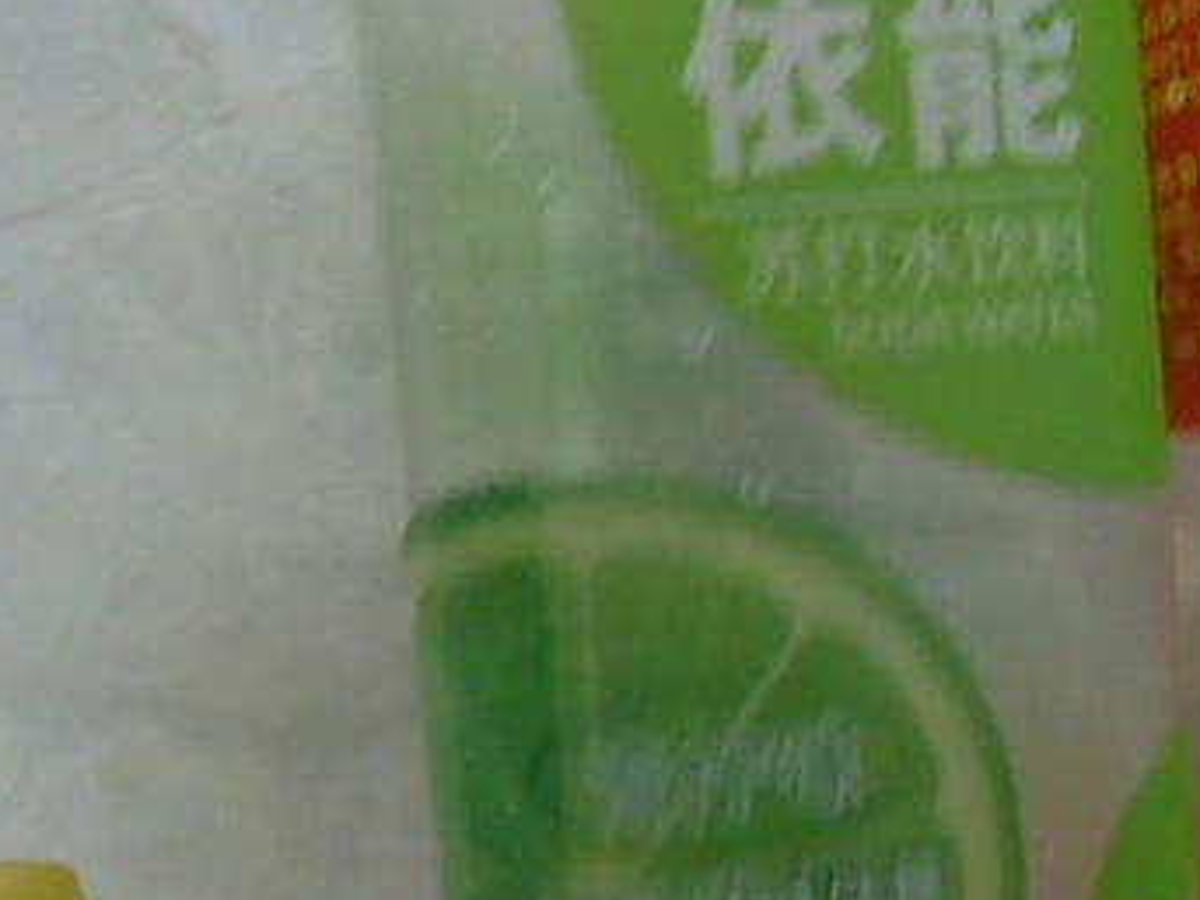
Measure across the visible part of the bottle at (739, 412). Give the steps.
Real size ≈ 5.3 cm
Edge pixels: (402, 438), (1156, 382)
Size in pixels = sqrt((1156 - 402)^2 + (438 - 382)^2) = 756 px
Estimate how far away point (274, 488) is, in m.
0.138
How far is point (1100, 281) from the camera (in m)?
0.093
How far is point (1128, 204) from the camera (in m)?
0.095
